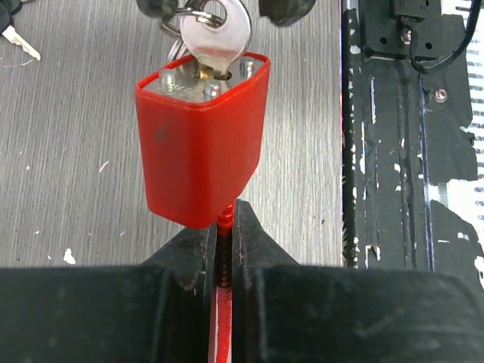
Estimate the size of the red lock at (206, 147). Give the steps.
Physical size ~ 3.0 cm
Opposite edges: (202, 79), (211, 222)
Size in pixels = sqrt((211 - 202)**2 + (222 - 79)**2) = 143 px
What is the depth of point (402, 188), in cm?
28.0
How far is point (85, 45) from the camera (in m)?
0.269
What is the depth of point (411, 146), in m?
0.287
